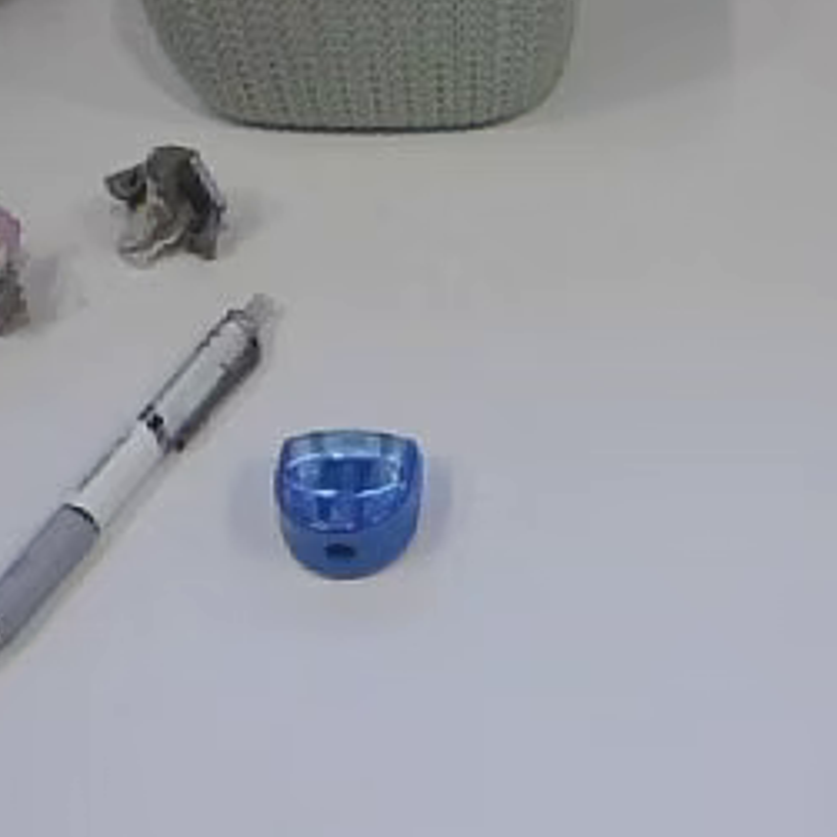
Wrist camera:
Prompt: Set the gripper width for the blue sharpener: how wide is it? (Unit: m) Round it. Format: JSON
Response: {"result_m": 0.04}

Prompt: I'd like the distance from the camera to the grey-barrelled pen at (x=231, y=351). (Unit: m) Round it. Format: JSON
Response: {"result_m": 0.46}

